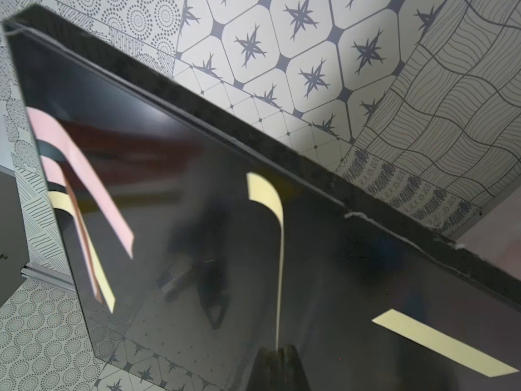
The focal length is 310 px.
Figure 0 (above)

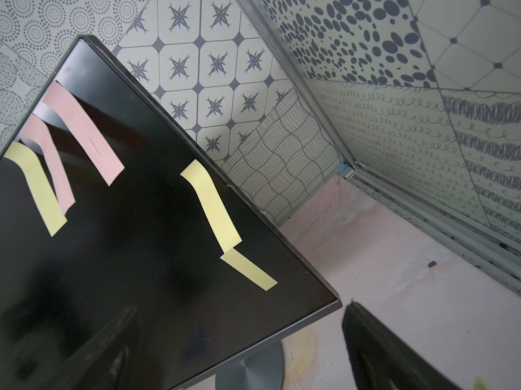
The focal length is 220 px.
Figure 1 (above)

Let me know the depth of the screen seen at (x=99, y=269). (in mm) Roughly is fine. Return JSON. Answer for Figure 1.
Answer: {"answer_mm": 218}
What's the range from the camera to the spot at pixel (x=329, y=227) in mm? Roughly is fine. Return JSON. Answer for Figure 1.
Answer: {"answer_mm": 586}
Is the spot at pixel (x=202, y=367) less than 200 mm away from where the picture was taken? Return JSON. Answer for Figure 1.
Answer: {"answer": false}
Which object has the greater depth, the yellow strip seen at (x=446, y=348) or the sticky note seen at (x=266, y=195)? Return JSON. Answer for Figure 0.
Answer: {"answer": "yellow strip"}
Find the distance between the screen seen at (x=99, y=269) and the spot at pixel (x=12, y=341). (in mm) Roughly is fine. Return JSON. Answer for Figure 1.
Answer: {"answer_mm": 191}
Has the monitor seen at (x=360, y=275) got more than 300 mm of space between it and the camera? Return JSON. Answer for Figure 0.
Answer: {"answer": false}
